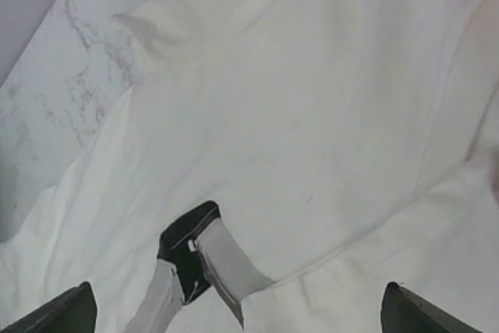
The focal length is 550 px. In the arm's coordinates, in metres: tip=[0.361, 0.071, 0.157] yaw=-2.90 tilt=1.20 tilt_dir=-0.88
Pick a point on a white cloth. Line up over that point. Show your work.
White cloth: at (357, 59)
Where the gripper would land: (476, 297)
Gap right in the picture ≈ -0.054 m
Gap up in the picture ≈ 0.127 m
Picture right, in the arm's axes = (cos(yaw), sin(yaw)) = (cos(-2.90), sin(-2.90)) = (-0.971, -0.239)
Picture up, in the arm's axes = (-sin(yaw), cos(yaw)) = (0.239, -0.971)
Move = gap right * picture right + gap up * picture up = -0.054 * (-0.971, -0.239) + 0.127 * (0.239, -0.971) = (0.083, -0.110) m
Target = tip + move = (0.361, 0.071) + (0.083, -0.110) = (0.444, -0.039) m
Length of the move = sqrt(0.083^2 + (-0.110)^2) = 0.138 m
Lined up to begin with (within 0.02 m)? 0.138 >= 0.02, so no
